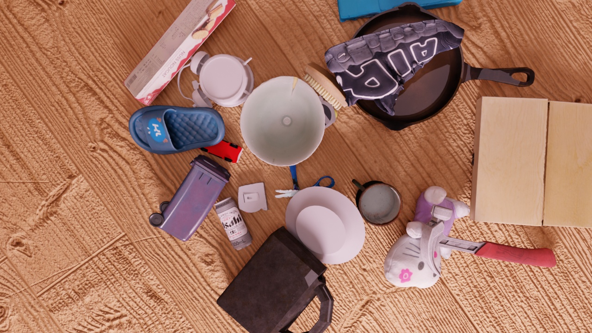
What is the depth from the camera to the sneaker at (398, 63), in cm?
78.2
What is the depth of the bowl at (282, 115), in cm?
85.5
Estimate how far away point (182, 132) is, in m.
0.829
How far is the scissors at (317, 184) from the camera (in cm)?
88.2
